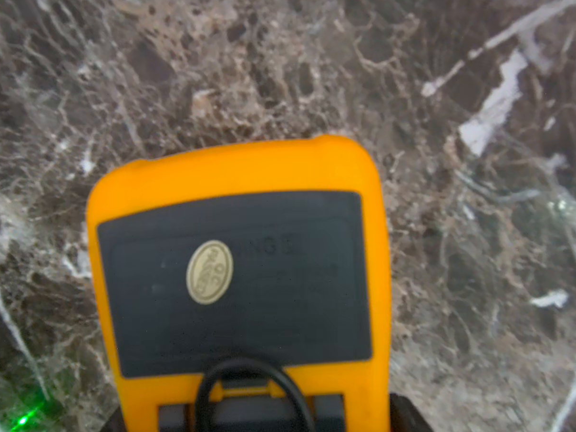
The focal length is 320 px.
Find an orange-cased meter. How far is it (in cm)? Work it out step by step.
Position in the image: (240, 259)
Endpoints: (107, 348), (390, 319)
Size in the image = √((390 - 107)² + (348 - 319)²) = 284 px
Physical size ≈ 5.7 cm
Depth = focal length · physical size / size in the image = 320 · 5.7 / 284 = 6.4 cm
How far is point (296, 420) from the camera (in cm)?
6.2
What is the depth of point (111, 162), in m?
0.098
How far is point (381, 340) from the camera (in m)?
0.062
